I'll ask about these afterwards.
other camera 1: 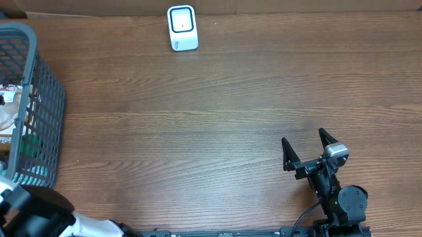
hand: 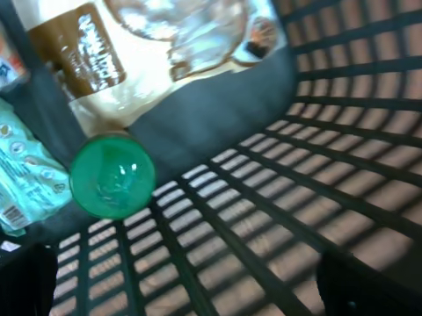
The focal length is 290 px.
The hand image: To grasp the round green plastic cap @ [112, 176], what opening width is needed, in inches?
2.5 inches

